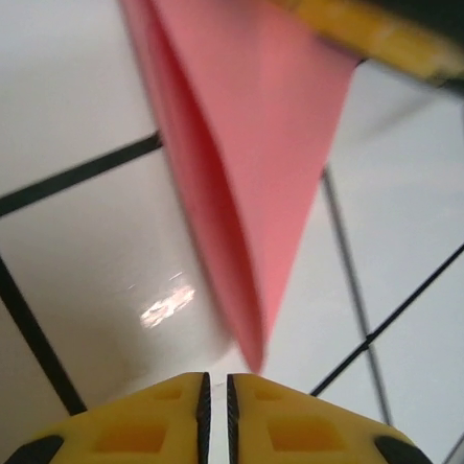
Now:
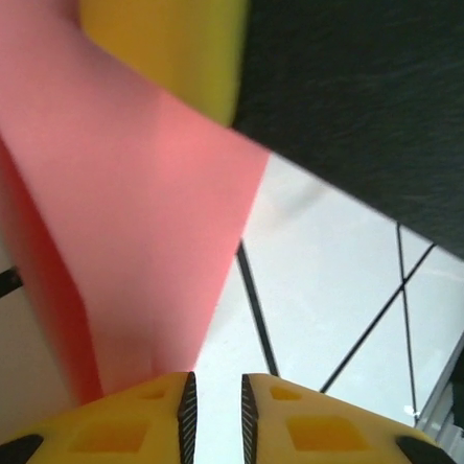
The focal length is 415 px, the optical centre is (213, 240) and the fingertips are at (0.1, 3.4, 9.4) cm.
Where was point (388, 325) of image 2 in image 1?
out of view
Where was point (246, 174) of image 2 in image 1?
[331, 95]
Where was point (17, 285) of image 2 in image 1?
[157, 146]
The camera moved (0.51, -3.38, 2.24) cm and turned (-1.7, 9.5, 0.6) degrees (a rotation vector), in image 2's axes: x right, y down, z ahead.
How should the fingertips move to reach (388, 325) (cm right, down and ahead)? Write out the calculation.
Match in image 1: out of view, so can't triangulate
Depth by eye ~ 19.7 cm
Right of the camera = (x - centre x) * depth / focal length = (388 - 213) * 19.7 / 415 = 8.3 cm
Down from the camera = (y - centre y) * depth / focal length = (325 - 240) * 19.7 / 415 = 4.0 cm
Offset = (right, down, depth) - fingertips = (8.3, 4.0, 19.7) - (0.1, 3.4, 9.4) = (8.2, 0.6, 10.3) cm
Would closing now pinch that exact spot? no
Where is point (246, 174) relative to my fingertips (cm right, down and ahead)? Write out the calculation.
Match in image 1: (331, 95)
Lens distortion: small
Without the rotation = (331, 95) rotated by (1.7, -9.5, -0.6) degrees = (259, 85)
Disparity in y = 85 - 174 = -89 px
Pixels from centre = 85 - 240 = -155 px
Depth = (focal length * move down - pixels from centre * move ahead) / disparity = (415 * (-3.38) - (-155) * 2.24) / (-89) = (-1402.7 - (-347.2)) / (-89) = -1055.5 / (-89) = 11.9 cm
Right of the camera = (x - centre x) * depth / focal length = (246 - 213) * 11.9 / 415 = 0.9 cm
Down from the camera = (y - centre y) * depth / focal length = (174 - 240) * 11.9 / 415 = -1.9 cm
Offset = (right, down, depth) - fingertips = (0.9, -1.9, 11.9) - (0.1, 3.4, 9.4) = (0.8, -5.3, 2.5) cm
Would closing now pinch that exact spot? no
